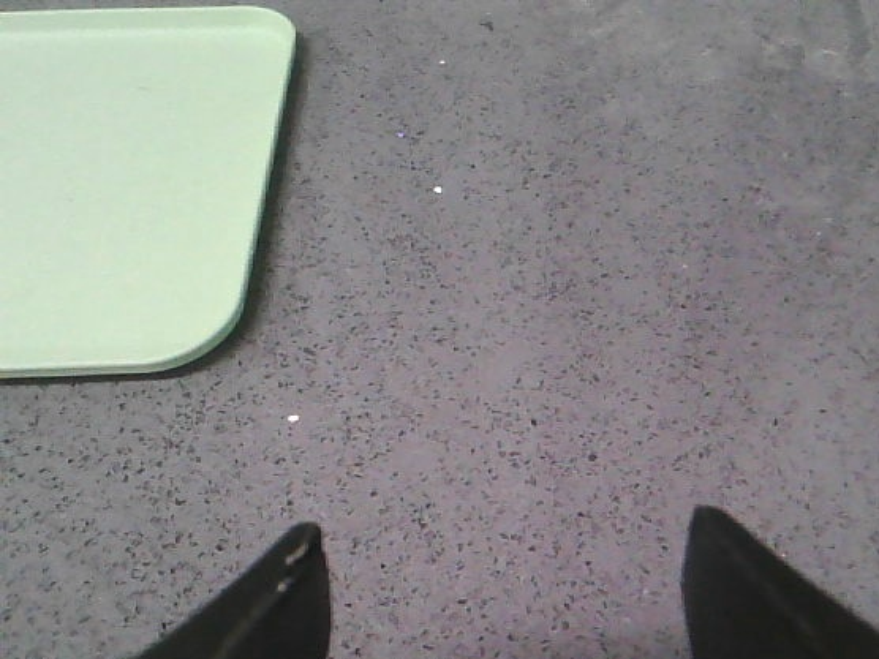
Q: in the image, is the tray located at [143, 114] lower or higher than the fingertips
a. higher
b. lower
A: a
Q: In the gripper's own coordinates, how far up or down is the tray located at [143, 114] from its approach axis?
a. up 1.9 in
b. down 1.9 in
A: a
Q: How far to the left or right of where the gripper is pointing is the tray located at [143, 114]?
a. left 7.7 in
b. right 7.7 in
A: a
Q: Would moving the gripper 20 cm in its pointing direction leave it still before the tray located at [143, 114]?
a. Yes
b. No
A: a
